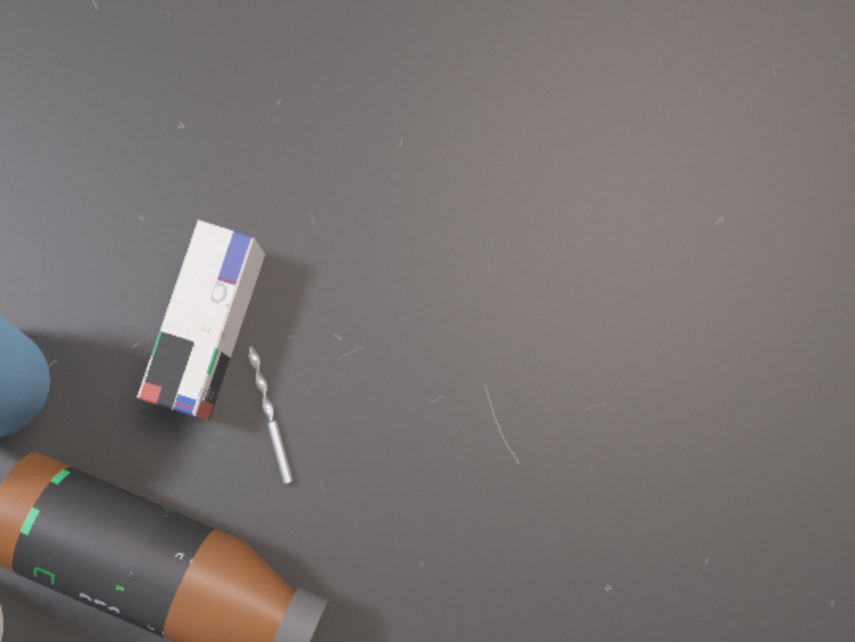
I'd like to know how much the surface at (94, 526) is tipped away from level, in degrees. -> 22 degrees
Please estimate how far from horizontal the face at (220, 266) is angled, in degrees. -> 0 degrees
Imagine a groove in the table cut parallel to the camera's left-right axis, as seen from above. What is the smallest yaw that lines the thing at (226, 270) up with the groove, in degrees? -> 73 degrees
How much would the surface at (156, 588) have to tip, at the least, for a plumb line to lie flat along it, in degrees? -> 82 degrees
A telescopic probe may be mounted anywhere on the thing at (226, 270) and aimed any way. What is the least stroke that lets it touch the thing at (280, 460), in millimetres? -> 7 mm
